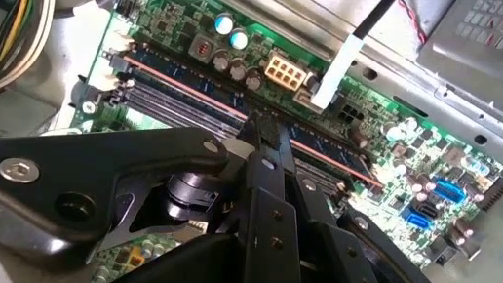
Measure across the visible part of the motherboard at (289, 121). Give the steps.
Actual size ≈ 24.1 cm
Opposite edges: (103, 37), (484, 209)
Size in pixels = √((484 − 103)² + (209 − 37)²) = 418 px
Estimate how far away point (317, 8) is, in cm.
19.9
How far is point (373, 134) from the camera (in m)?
0.216
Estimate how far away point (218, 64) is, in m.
0.181
